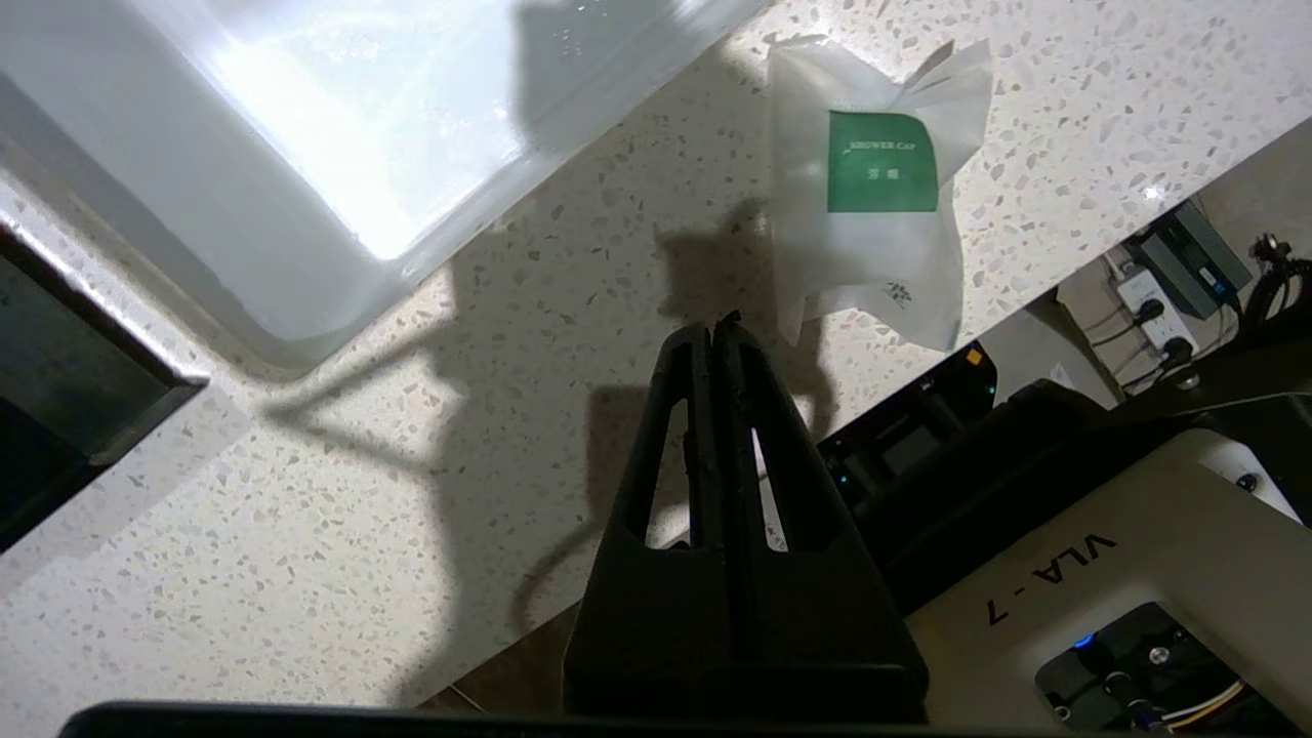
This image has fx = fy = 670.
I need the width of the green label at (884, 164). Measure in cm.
2.8cm
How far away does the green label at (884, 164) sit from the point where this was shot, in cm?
17.8cm
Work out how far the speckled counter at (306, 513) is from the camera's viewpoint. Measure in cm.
23.6cm
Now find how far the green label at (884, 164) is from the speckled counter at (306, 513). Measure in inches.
8.7in
